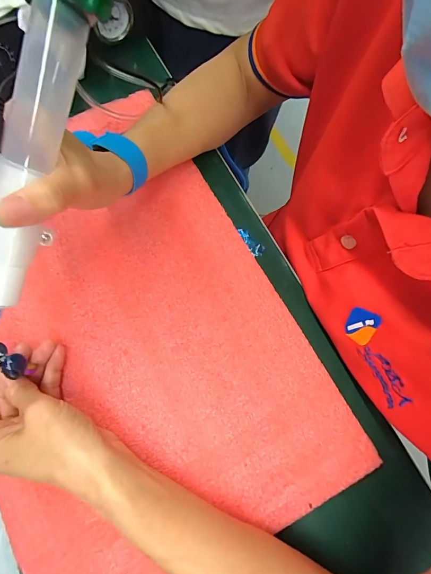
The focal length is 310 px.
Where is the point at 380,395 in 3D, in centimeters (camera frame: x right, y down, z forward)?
(11.8, 7.9, 23.2)

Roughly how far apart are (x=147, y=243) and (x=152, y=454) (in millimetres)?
175

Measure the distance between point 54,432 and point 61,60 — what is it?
20.4cm

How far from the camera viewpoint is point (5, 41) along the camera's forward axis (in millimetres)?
279

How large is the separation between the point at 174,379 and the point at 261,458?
90 millimetres

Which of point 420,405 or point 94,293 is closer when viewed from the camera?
point 420,405

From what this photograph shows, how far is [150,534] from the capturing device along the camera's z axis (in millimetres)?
173

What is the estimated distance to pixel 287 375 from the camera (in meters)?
0.258

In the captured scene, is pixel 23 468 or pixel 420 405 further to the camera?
pixel 420 405

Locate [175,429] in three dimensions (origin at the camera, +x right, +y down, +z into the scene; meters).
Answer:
(-0.033, 0.112, 0.239)

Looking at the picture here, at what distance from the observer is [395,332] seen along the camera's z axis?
206 mm

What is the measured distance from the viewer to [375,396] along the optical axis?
0.238 meters

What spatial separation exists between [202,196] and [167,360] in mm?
157

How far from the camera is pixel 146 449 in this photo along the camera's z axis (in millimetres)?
233

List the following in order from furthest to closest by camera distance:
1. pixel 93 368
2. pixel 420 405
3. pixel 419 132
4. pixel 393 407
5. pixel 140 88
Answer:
pixel 140 88 > pixel 93 368 > pixel 393 407 > pixel 420 405 > pixel 419 132

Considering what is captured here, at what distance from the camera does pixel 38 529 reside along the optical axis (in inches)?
8.24

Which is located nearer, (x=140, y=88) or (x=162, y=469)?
(x=162, y=469)

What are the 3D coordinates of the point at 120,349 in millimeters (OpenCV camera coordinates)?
(-80, 53, 250)

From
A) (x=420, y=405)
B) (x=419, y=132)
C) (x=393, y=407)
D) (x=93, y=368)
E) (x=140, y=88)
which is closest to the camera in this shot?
(x=419, y=132)

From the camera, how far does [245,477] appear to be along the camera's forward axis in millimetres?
235

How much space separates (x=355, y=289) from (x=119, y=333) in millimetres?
190

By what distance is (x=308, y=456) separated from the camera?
24.5cm

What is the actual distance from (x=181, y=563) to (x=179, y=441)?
7.5 centimetres
